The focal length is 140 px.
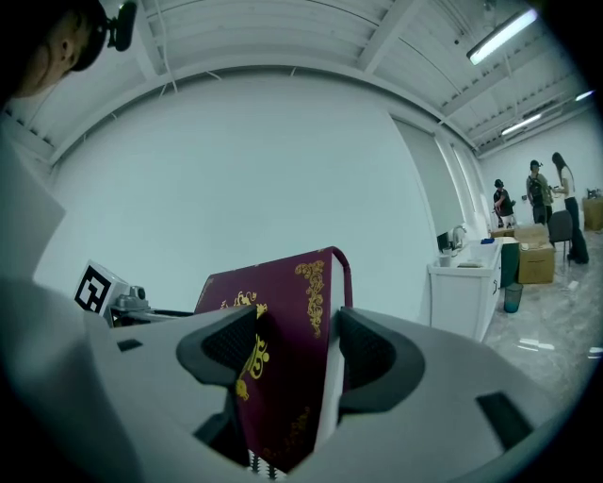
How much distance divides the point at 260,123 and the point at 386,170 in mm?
955

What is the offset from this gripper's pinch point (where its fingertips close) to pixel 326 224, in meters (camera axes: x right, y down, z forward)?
(0.157, -0.123, 0.666)

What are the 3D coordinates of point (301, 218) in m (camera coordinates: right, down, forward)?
(0.009, -0.102, 0.747)

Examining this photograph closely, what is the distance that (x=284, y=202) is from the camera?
73.7 centimetres

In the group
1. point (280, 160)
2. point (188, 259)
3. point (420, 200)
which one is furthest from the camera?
point (420, 200)

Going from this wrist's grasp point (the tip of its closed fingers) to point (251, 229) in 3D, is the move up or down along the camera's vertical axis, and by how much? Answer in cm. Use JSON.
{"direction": "up", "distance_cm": 9.3}

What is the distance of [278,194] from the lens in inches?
28.91

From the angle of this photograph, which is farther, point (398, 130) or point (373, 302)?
point (398, 130)

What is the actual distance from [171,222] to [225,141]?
22.18 inches

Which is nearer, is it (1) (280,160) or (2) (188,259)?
(2) (188,259)

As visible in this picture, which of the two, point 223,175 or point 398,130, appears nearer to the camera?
point 223,175

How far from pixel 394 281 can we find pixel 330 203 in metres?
0.682

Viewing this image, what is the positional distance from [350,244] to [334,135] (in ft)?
2.486

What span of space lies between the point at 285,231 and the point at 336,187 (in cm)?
41.2

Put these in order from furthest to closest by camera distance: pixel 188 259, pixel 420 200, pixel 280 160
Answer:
pixel 420 200
pixel 280 160
pixel 188 259

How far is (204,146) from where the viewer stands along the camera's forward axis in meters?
0.672

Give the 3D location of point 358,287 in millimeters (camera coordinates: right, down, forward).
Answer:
(350, 293, 777)

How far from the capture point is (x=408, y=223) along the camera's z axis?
35.97 inches

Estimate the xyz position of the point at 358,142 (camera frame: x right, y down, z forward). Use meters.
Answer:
(0.437, -0.699, 0.890)

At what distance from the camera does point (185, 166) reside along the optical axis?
0.645 metres

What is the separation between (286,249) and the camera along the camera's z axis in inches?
28.34

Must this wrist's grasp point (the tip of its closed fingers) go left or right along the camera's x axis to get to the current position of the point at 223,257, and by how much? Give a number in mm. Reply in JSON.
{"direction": "left", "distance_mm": 372}

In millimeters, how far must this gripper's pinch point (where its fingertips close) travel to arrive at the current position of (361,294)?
820

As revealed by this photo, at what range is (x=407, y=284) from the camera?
0.858 m

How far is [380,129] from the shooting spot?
3.190ft

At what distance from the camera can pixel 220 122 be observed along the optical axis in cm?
69.6

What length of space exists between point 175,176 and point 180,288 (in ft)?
2.065
